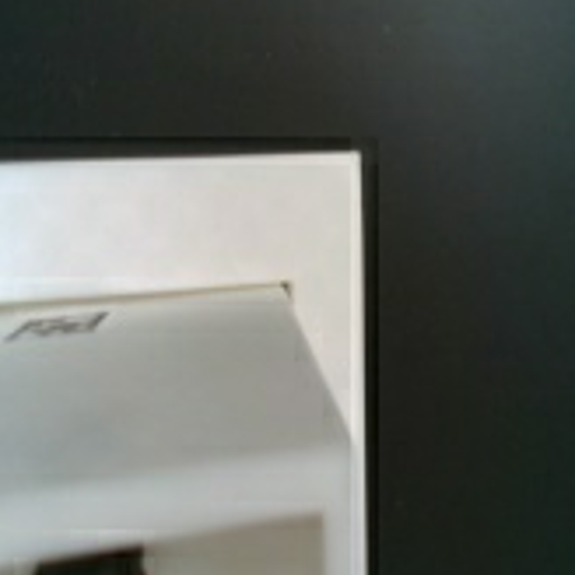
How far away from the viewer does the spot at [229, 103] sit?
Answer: Estimated at 178 millimeters.
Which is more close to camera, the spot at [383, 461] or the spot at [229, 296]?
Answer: It looks like the spot at [229, 296] is nearer.
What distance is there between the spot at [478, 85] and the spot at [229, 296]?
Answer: approx 97 millimeters
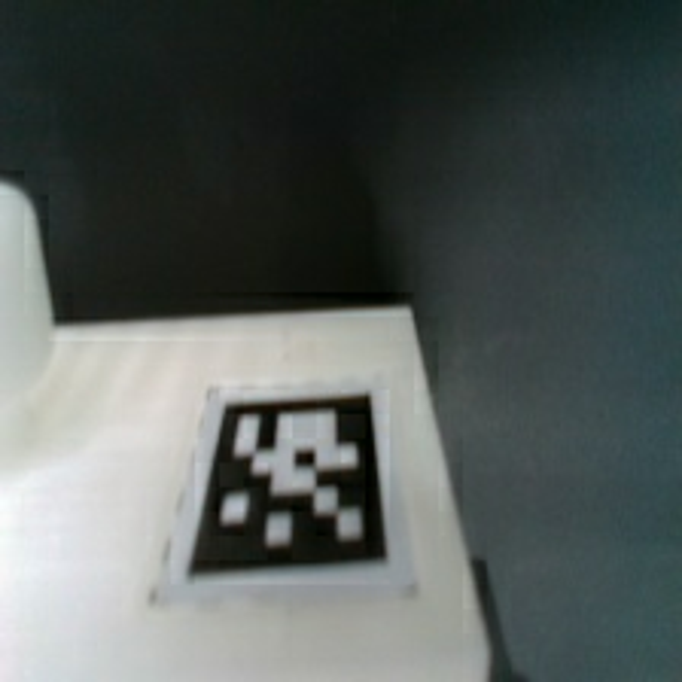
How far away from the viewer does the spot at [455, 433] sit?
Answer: Estimated at 100 millimeters.
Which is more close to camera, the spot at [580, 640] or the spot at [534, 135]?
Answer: It looks like the spot at [534, 135] is nearer.
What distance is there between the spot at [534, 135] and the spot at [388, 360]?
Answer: approx 34 millimeters
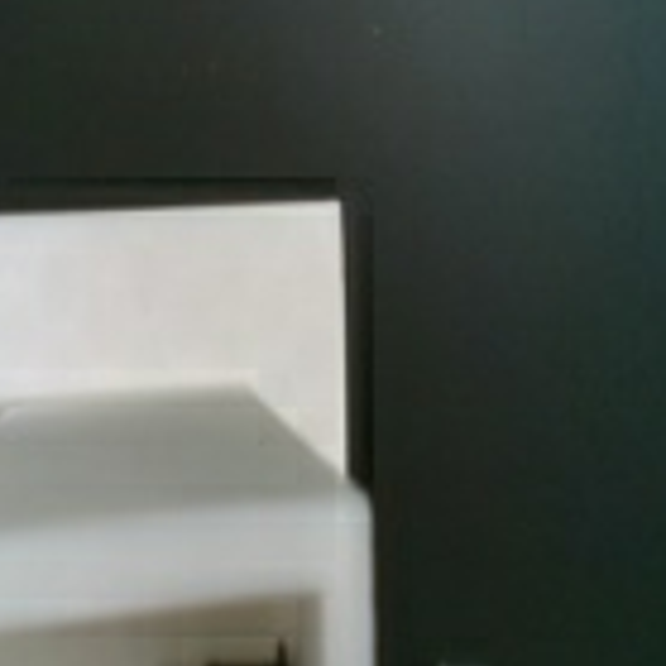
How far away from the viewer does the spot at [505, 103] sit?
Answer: Estimated at 193 millimeters.
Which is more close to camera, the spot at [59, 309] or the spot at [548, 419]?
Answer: It looks like the spot at [59, 309] is nearer.
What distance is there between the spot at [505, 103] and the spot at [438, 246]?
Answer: approx 26 millimeters
